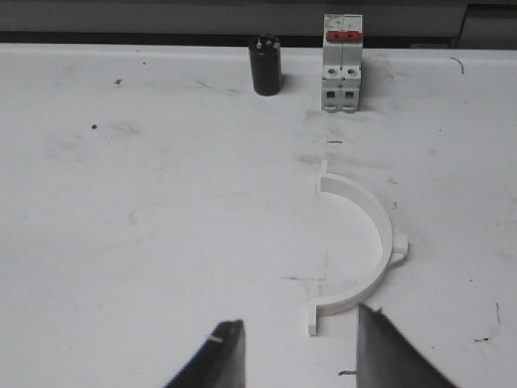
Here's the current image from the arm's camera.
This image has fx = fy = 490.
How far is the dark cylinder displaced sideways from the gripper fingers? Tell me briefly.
3.5 centimeters to the left, more or less.
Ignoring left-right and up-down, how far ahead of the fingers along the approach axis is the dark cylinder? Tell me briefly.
38.5 centimeters along the approach axis.
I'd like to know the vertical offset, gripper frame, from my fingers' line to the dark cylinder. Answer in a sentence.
Move 6.1 centimeters up.
